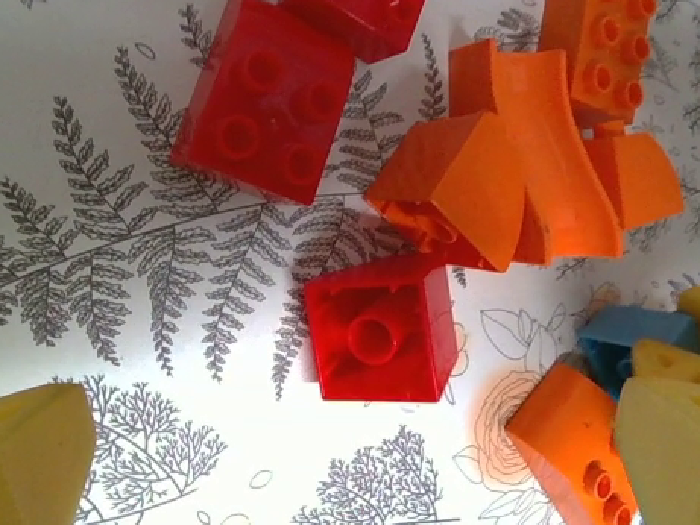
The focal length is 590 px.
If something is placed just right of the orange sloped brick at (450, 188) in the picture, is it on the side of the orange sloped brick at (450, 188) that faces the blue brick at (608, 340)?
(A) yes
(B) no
A
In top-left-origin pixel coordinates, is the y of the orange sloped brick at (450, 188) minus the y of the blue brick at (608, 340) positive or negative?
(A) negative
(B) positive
A
